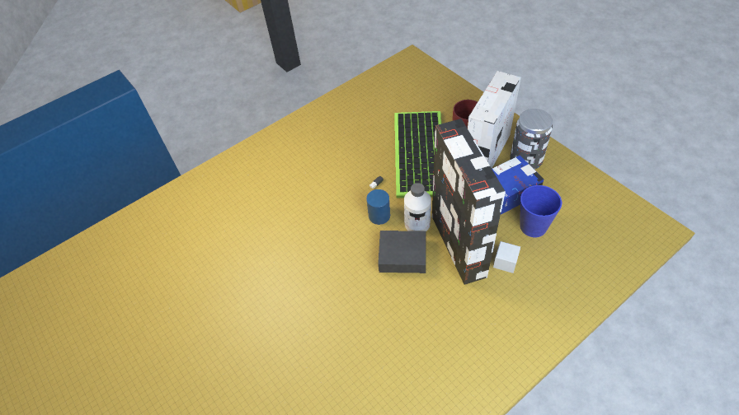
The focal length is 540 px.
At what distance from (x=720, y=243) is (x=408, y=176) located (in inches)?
58.62

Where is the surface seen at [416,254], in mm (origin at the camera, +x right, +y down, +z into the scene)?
(107, 105, 1223)

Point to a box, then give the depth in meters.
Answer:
(402, 252), 1.228 meters

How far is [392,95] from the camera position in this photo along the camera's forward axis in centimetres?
160.5

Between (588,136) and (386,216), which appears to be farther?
(588,136)

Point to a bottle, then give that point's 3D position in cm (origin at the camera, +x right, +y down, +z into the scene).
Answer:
(417, 208), at (10.9, 0.3, 122.4)

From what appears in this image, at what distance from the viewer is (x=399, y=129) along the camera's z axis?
4.902 ft

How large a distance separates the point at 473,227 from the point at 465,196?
6.3cm

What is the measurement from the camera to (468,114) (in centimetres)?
150.0

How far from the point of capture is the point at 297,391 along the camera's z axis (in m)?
1.089

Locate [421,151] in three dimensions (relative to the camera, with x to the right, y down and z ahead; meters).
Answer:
(0.139, -0.147, 1.440)

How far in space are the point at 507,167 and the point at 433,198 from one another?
214 mm

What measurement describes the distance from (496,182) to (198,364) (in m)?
0.715

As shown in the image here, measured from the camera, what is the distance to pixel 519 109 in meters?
2.656

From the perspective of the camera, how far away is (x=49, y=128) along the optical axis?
1885mm

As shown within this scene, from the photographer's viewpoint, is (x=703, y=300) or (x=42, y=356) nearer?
(x=42, y=356)

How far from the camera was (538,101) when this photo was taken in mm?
2678

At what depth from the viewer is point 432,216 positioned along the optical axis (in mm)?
1320

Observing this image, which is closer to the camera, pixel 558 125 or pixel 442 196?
pixel 442 196
